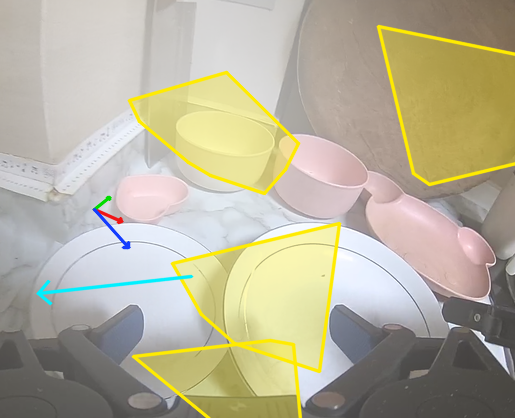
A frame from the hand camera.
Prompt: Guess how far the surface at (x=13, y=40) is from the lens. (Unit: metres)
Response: roughly 0.145 metres

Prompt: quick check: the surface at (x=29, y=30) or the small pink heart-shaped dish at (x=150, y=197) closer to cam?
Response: the surface at (x=29, y=30)

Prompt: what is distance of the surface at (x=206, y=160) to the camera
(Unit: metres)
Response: roughly 0.320 metres

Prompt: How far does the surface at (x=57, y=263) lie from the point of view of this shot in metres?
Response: roughly 0.218 metres

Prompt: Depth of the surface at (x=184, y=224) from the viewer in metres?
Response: roughly 0.307 metres

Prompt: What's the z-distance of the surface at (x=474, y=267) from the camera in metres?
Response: roughly 0.351 metres

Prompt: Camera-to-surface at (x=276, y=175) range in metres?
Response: roughly 0.358 metres

